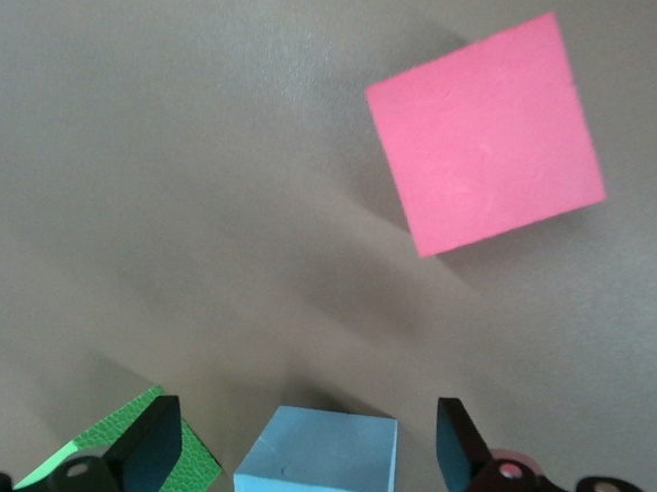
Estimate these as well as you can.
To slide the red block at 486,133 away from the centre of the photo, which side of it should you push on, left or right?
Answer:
left
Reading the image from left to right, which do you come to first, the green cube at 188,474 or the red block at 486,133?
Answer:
the green cube
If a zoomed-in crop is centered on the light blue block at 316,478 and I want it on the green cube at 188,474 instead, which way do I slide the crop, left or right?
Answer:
left
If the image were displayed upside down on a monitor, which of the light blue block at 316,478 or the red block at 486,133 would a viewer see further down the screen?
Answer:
the red block
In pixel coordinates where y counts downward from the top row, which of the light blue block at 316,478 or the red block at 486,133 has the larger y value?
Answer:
the light blue block
